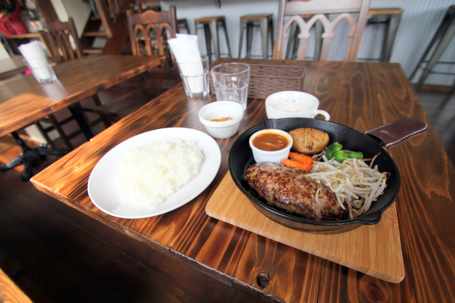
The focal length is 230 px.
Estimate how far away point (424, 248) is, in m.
0.24
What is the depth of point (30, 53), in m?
0.65
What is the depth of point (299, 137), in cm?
33.1
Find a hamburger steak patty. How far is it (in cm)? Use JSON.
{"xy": [294, 192], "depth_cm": 26.8}
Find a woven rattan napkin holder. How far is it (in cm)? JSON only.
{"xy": [272, 79], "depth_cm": 47.4}
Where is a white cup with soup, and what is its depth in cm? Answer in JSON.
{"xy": [293, 105], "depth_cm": 42.4}
